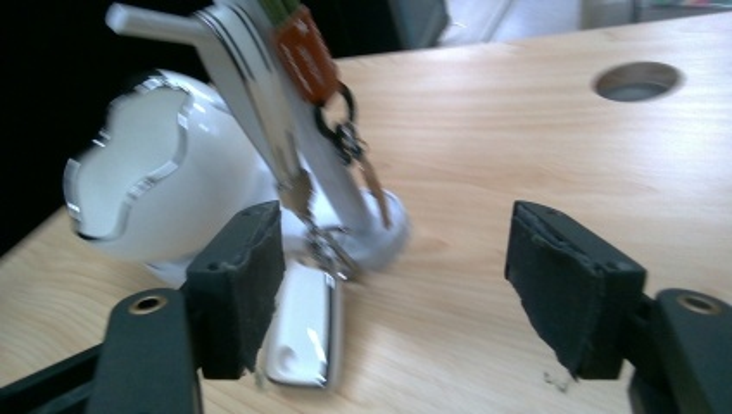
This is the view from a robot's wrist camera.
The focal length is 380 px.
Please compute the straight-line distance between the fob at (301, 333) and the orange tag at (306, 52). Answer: 132 mm
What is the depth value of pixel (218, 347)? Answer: 70 mm
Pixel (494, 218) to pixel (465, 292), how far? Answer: 52 mm
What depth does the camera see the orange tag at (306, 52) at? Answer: 150 mm
